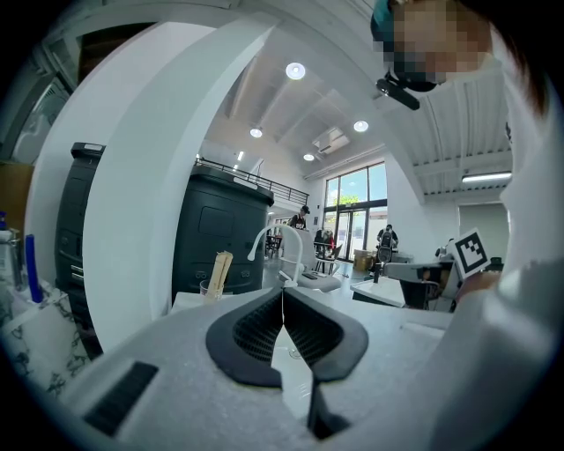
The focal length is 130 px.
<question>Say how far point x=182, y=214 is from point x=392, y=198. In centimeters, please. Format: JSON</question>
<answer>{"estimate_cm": 546.8}</answer>
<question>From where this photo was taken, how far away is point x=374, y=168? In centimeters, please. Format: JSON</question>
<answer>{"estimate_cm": 481.1}</answer>
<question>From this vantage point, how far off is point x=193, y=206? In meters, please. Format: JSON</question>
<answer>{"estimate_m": 0.519}</answer>
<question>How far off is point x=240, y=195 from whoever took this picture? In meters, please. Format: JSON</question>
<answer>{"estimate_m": 0.662}</answer>
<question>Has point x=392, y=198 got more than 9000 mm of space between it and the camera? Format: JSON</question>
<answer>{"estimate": false}</answer>
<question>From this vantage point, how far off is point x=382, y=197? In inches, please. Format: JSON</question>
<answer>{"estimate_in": 176.8}</answer>
